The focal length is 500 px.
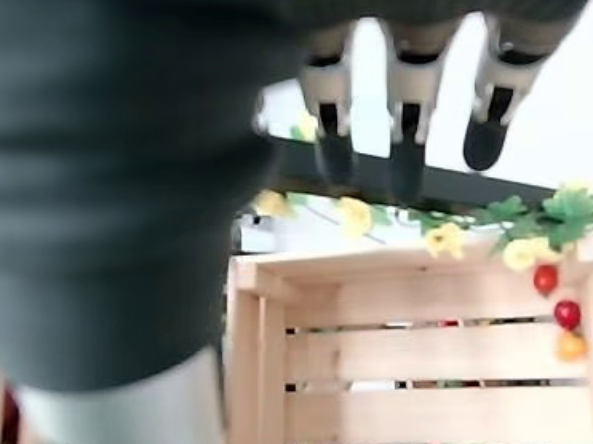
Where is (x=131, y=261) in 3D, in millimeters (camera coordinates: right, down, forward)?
(-21, 5, 66)

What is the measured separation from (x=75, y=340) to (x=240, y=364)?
463 millimetres

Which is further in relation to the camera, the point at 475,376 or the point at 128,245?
the point at 475,376

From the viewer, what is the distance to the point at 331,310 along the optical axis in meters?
0.603

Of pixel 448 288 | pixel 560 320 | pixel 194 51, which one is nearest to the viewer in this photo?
pixel 194 51

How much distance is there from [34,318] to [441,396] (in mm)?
530

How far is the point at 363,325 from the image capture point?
58.9 centimetres

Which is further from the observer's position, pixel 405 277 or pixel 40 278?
pixel 405 277

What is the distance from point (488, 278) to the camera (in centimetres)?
56.4

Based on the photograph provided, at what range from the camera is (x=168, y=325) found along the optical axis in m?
0.073

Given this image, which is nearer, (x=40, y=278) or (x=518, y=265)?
(x=40, y=278)

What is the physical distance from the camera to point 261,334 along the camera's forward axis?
558 mm

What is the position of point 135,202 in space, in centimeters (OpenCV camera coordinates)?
(-1.9, -0.2, 6.3)

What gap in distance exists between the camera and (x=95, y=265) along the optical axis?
6.5 cm

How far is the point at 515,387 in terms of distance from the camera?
513mm

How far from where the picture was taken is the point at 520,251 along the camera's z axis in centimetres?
38.8

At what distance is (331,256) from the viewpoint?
0.522 m

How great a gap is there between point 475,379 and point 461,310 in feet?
0.260

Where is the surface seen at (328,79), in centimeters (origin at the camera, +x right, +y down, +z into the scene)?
(0.9, -3.8, 14.4)

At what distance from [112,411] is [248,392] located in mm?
470

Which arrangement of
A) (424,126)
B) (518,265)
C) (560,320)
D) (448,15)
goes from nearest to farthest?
(448,15), (424,126), (518,265), (560,320)

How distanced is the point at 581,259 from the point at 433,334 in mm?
183

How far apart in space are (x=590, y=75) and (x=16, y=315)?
1.135 metres
